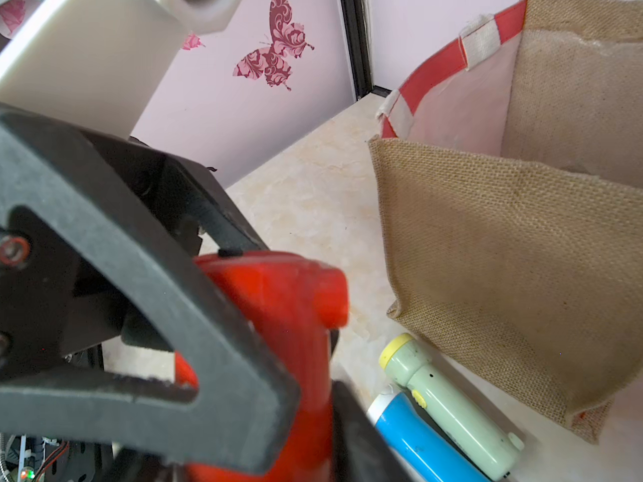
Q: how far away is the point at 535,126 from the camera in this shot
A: The camera is 42.6 cm from the point at 535,126.
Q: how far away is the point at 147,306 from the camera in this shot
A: The camera is 5.9 cm from the point at 147,306.
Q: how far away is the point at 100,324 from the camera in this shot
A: The camera is 10.5 cm from the point at 100,324.
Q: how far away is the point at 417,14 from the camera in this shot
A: The camera is 62.4 cm from the point at 417,14.
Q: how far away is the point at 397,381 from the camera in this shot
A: The camera is 37.1 cm from the point at 397,381.
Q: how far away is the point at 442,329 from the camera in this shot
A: The camera is 39.6 cm from the point at 442,329.
